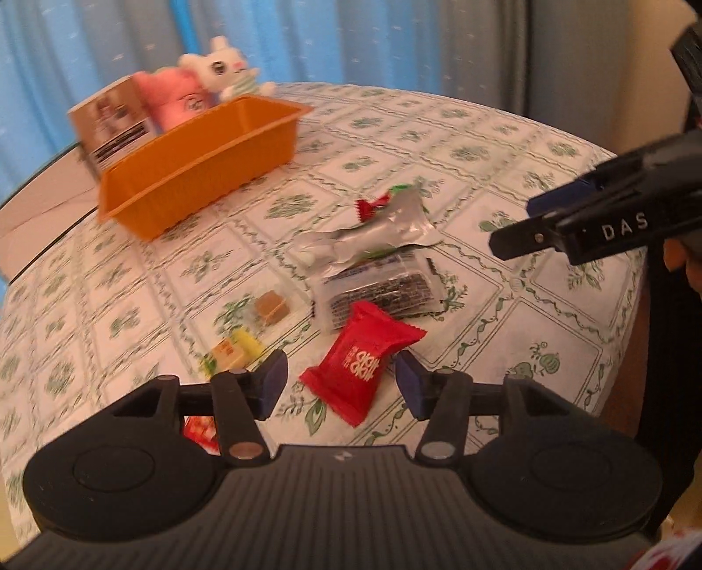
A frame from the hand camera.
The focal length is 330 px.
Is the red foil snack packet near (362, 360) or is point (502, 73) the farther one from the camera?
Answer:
point (502, 73)
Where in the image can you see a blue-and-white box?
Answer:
not in frame
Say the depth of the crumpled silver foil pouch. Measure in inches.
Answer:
about 9.8 in
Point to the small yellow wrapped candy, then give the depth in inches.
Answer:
(231, 351), 8.3 in
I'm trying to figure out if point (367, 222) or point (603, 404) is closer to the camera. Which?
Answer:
point (603, 404)
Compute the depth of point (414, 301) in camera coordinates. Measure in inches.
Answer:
about 8.1 in
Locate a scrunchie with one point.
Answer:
not visible
